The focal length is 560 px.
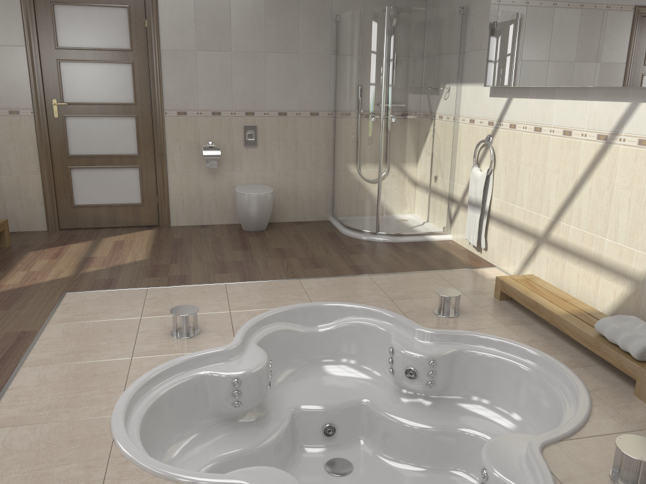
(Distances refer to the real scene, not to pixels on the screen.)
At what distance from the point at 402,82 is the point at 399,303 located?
77.8 inches

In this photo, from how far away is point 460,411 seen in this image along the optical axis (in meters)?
2.97

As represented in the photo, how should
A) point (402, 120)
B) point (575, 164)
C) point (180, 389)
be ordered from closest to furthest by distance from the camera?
1. point (180, 389)
2. point (575, 164)
3. point (402, 120)

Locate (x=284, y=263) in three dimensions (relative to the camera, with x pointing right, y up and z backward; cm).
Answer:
(-29, -16, -419)

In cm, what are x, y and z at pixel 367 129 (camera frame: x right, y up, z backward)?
(37, 94, -469)

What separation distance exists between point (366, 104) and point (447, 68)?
0.71 metres

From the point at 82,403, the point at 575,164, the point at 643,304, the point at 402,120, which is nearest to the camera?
the point at 82,403

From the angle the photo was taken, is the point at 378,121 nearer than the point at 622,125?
No

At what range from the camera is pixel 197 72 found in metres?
4.95

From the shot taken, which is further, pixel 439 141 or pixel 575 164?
pixel 439 141

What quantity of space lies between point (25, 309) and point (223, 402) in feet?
4.68

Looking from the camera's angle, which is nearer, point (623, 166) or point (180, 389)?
point (180, 389)

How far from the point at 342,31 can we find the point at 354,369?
119 inches

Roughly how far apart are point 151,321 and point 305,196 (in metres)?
2.63

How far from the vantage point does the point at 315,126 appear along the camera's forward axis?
5306 millimetres

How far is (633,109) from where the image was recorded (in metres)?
2.82

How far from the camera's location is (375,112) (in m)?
4.62

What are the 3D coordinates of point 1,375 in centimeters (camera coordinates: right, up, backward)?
(-145, -60, -252)

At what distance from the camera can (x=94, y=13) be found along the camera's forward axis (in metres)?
4.69

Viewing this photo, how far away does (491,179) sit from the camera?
13.8 feet

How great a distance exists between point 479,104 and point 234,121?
2179 millimetres

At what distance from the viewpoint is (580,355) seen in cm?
280

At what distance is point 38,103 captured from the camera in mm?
4734
